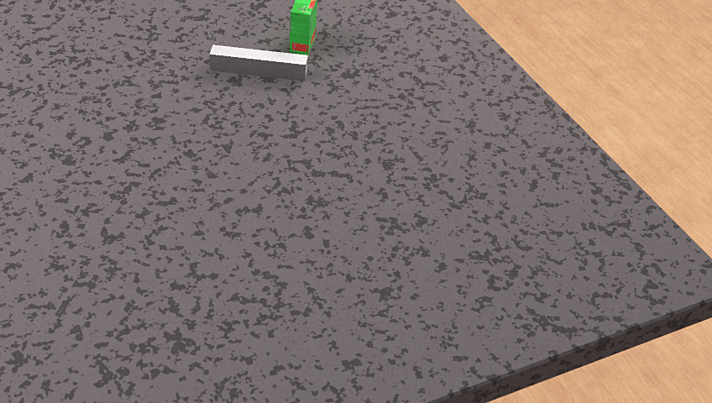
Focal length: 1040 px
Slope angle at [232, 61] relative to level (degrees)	89
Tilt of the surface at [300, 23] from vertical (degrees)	0
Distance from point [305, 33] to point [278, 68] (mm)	53
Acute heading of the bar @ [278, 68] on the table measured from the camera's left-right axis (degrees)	6
